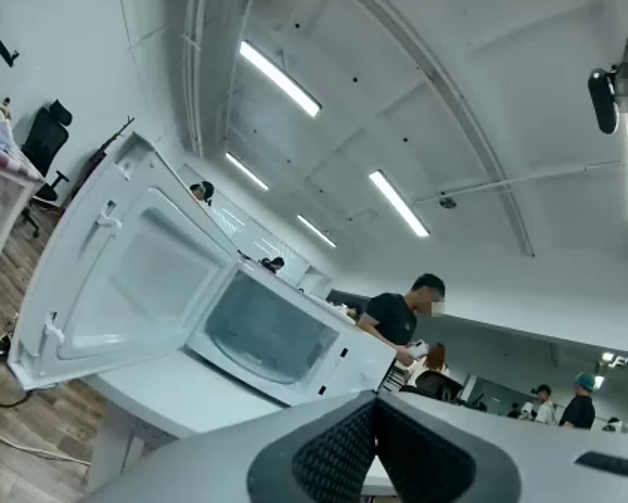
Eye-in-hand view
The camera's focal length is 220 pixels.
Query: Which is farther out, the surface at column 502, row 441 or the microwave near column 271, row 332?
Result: The microwave near column 271, row 332 sits farther back.
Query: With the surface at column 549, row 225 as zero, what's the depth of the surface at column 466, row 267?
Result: 1.31 m more distance.
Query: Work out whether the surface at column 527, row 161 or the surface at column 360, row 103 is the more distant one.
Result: The surface at column 360, row 103, I'd say.
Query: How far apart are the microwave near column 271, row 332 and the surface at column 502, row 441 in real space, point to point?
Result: It comes to 0.73 m.
